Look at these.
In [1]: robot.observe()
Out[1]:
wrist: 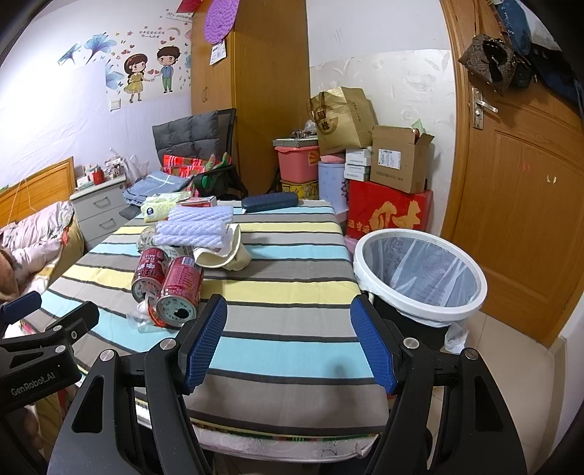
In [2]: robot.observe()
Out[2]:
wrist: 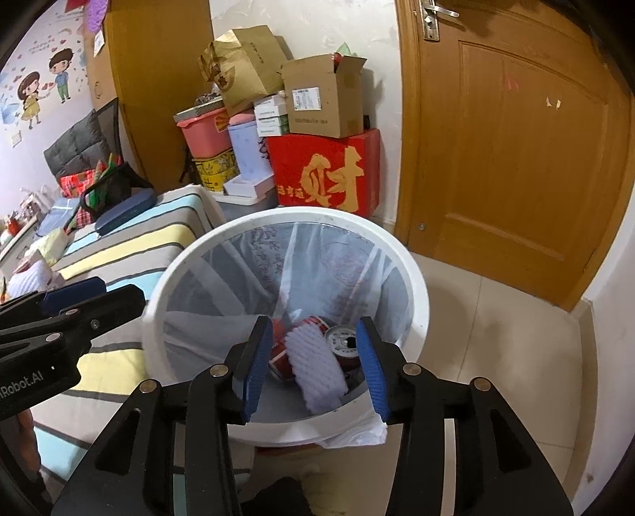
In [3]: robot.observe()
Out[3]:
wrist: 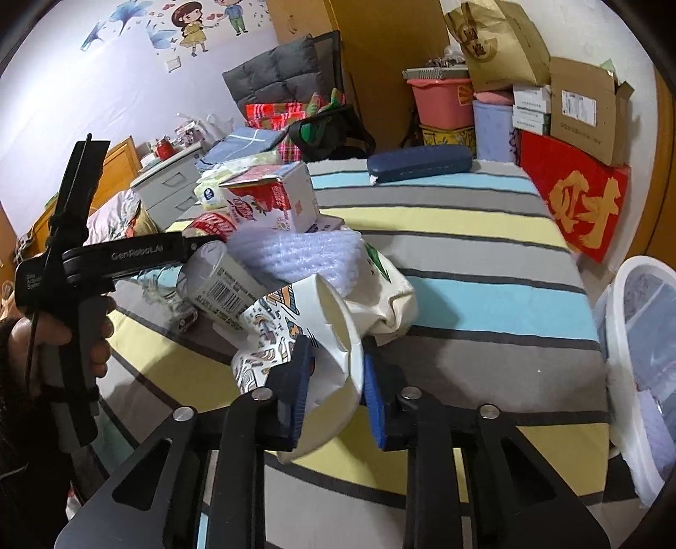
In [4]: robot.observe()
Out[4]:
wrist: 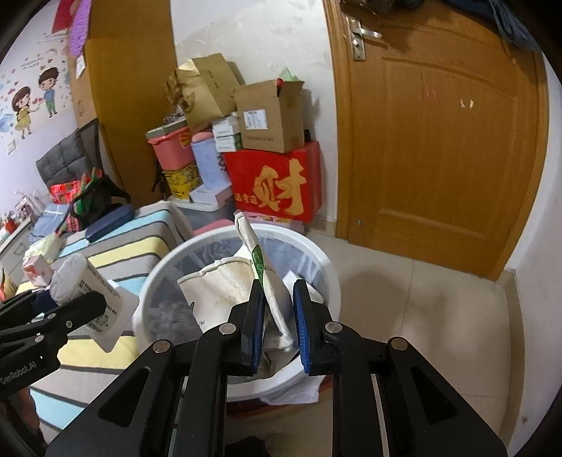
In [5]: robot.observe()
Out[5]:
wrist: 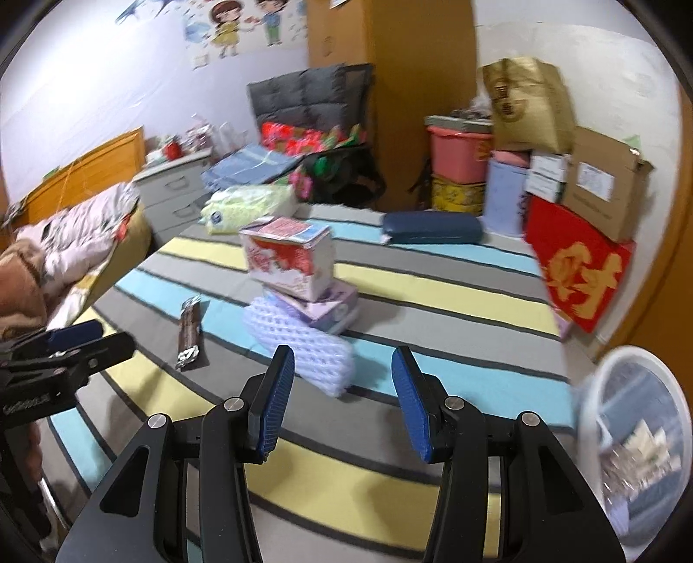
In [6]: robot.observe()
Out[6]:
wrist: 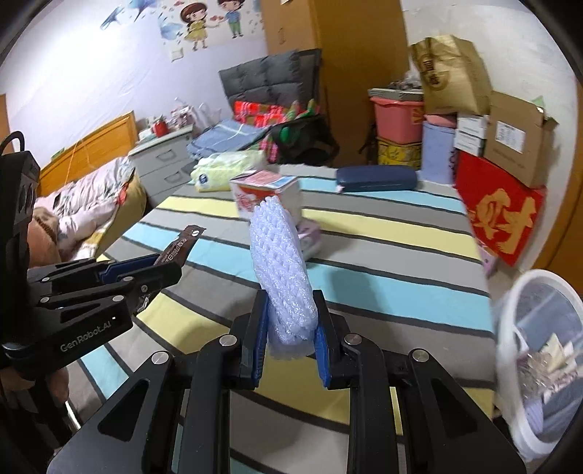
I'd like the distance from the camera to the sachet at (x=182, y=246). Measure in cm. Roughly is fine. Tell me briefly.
About 17 cm from the camera.

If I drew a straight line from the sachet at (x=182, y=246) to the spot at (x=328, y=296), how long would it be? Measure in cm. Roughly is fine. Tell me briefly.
Around 14 cm, point to point.

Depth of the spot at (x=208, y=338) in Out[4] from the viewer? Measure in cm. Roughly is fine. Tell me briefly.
Somewhere near 7 cm.

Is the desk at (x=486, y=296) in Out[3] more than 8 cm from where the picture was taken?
yes

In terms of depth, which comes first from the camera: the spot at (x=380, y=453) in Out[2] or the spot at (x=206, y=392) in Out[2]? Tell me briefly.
the spot at (x=206, y=392) in Out[2]

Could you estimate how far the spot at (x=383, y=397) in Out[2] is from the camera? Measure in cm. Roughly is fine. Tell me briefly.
Roughly 7 cm from the viewpoint.

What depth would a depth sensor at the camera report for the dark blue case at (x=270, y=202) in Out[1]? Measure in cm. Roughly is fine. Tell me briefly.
Estimated at 55 cm.

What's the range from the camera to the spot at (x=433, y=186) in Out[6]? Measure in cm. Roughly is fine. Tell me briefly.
Somewhere near 33 cm.

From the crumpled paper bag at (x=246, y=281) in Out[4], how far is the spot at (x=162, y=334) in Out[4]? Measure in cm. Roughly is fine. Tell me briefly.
About 16 cm apart.

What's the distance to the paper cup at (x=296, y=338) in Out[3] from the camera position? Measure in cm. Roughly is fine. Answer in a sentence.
The camera is 11 cm from the paper cup at (x=296, y=338) in Out[3].

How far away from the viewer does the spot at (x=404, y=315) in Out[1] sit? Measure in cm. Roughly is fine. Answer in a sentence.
I'd say 24 cm.

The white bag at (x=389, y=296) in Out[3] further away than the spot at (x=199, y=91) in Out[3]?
no

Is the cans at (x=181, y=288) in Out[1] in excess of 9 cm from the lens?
yes

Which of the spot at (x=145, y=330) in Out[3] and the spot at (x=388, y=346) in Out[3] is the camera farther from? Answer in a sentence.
The spot at (x=145, y=330) in Out[3] is farther.

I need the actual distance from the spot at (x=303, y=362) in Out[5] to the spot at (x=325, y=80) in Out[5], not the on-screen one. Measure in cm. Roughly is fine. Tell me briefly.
~80 cm

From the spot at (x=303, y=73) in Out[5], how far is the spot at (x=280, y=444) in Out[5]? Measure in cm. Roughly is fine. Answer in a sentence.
They're about 91 cm apart.

